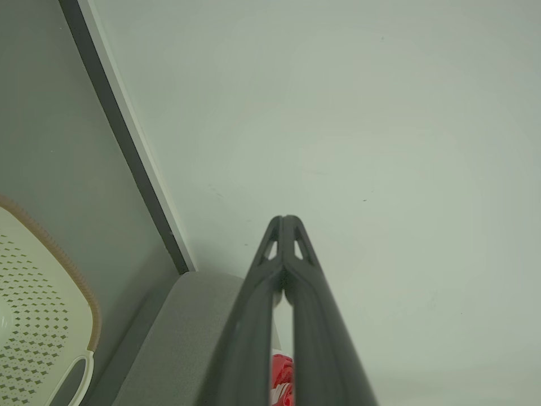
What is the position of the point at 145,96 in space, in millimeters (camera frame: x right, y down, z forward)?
(-268, -231, 600)

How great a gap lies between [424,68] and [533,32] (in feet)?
0.65

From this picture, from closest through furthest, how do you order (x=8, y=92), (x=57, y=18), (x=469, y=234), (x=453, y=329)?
(x=8, y=92) < (x=57, y=18) < (x=469, y=234) < (x=453, y=329)

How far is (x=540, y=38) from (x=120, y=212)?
0.97 meters

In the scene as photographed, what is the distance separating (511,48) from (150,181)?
2.706 feet

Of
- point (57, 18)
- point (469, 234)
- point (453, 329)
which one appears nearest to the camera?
point (57, 18)

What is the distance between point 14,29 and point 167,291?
0.66 metres

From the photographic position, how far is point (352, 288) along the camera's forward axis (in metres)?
0.85

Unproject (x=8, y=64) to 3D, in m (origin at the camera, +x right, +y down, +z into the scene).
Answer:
(-0.432, -0.229, 0.447)

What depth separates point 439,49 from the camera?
497 millimetres

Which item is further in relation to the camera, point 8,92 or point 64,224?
point 64,224

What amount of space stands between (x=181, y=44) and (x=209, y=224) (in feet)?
1.43

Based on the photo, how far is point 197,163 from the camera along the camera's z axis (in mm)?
675

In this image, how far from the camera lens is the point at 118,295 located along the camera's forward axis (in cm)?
67.1

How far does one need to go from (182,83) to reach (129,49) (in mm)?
117

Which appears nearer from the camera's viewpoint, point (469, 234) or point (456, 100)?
point (456, 100)

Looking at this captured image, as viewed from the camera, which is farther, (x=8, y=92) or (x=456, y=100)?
(x=456, y=100)

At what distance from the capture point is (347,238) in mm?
752

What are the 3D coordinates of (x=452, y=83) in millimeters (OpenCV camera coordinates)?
(362, -238, 524)

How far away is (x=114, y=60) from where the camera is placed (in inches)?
22.38

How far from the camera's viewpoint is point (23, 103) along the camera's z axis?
0.47 metres

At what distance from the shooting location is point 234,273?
0.86 metres

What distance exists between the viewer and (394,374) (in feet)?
3.29
